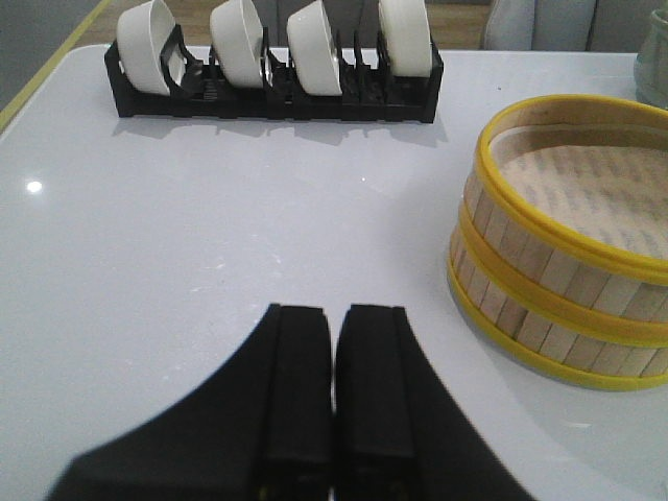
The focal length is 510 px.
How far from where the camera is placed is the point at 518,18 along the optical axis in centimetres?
93.0

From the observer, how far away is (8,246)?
0.47 meters

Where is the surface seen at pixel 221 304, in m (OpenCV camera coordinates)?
(-0.095, 0.065, 0.431)

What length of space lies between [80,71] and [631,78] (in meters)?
0.83

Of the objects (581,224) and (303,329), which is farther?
(581,224)

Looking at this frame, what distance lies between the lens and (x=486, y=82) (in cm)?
77.2

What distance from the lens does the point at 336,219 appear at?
0.52 meters

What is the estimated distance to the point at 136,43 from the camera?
60.2cm

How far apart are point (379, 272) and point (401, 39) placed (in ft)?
1.02

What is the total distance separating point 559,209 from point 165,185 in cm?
39.1

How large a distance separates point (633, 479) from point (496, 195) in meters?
0.21

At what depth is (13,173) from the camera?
55.7 cm

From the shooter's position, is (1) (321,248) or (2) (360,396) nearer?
(2) (360,396)

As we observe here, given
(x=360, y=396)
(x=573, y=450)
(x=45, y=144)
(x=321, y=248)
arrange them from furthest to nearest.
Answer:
(x=45, y=144), (x=321, y=248), (x=573, y=450), (x=360, y=396)

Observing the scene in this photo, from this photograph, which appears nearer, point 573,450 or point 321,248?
point 573,450

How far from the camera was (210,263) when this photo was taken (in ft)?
1.53

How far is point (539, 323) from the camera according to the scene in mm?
375

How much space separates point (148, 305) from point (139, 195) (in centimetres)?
15.5

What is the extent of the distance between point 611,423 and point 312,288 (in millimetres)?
248

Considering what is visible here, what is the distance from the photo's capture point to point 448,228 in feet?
1.71

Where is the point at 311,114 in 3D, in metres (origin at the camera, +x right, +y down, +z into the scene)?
(-0.030, -0.146, 0.663)

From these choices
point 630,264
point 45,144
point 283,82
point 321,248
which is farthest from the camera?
point 283,82

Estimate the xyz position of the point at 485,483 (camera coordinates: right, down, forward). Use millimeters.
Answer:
(20, 33, 67)
